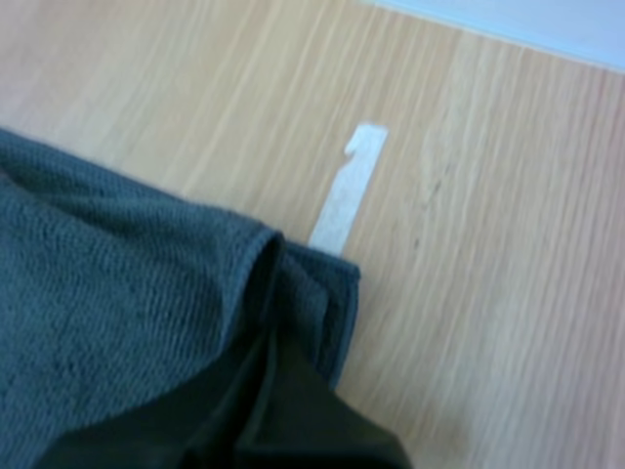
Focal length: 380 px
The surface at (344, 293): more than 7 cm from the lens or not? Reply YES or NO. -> YES.
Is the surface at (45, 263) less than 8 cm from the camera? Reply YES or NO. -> NO.
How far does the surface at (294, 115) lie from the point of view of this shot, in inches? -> 5.8
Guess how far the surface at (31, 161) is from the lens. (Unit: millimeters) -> 142
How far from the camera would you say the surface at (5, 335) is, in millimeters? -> 122
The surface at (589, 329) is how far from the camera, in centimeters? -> 12.3
